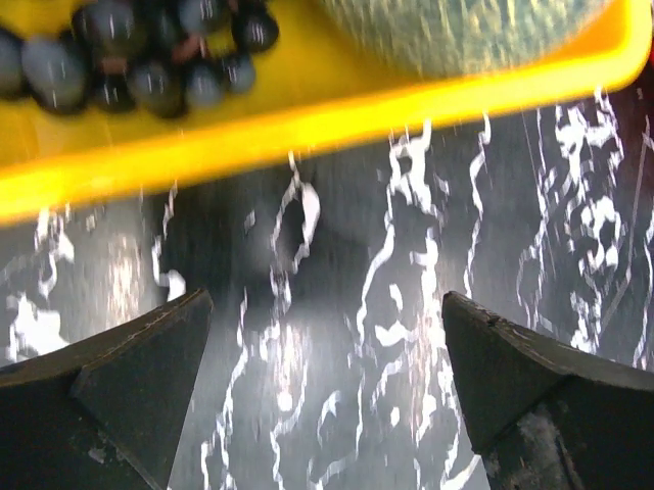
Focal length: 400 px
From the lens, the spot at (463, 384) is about 0.124 m away.
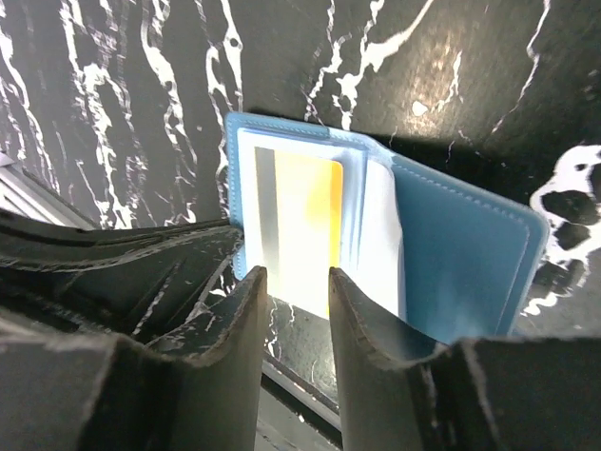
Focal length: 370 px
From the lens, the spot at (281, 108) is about 0.179 m away.
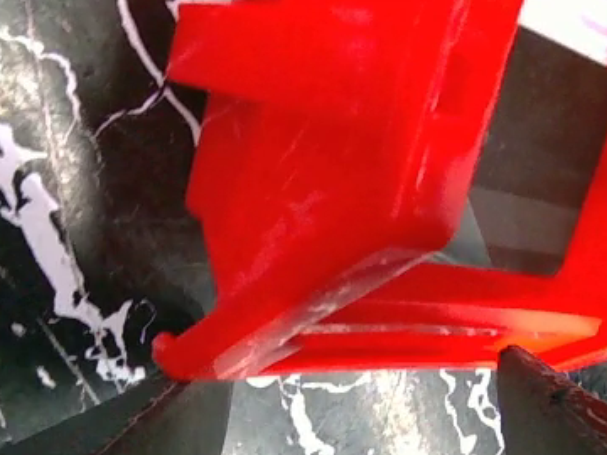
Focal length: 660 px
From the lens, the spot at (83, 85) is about 0.126 m away.
